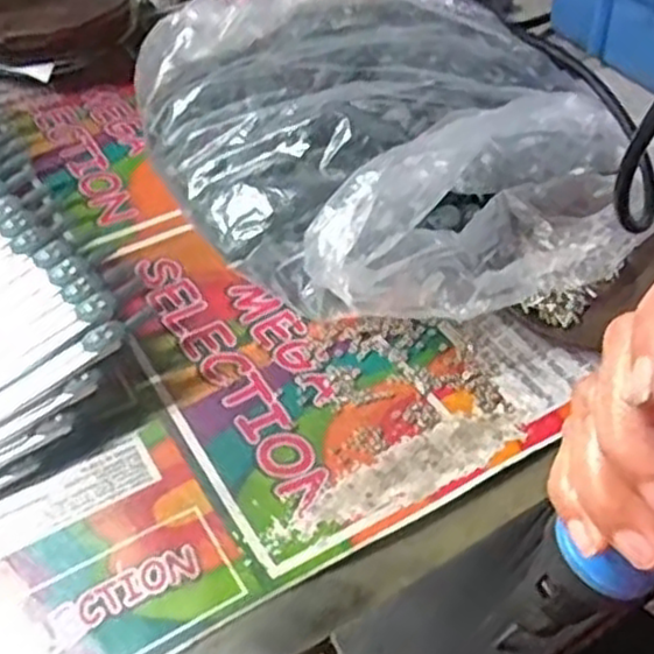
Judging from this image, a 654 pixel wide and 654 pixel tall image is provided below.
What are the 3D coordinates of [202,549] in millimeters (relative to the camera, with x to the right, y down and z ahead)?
(-50, 90, 336)

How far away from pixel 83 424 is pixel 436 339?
0.170 metres

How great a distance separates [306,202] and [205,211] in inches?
2.22

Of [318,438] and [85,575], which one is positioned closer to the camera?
[85,575]

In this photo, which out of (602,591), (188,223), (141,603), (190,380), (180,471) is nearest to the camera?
(602,591)

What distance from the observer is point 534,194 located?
450 mm

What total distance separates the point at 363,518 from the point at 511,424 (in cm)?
8.4

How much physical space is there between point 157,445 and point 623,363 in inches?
9.10

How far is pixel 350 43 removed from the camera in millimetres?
492

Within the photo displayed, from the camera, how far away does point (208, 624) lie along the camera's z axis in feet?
1.021

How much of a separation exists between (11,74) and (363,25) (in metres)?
0.243

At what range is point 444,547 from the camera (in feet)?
1.114

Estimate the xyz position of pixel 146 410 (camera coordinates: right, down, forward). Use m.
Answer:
(-0.083, 0.039, 0.386)

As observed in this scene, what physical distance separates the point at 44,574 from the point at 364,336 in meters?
0.179

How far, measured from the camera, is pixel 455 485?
352 mm

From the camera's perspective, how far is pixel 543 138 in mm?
469

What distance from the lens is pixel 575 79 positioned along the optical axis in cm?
49.6

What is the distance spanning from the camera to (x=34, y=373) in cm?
37.0

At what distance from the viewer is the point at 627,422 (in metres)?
0.197

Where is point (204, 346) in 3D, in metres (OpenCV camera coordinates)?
(-0.060, 0.010, 0.415)

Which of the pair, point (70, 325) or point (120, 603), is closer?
point (120, 603)

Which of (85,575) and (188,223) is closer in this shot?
(85,575)

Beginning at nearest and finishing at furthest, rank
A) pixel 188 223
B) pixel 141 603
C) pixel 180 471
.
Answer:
pixel 141 603
pixel 180 471
pixel 188 223
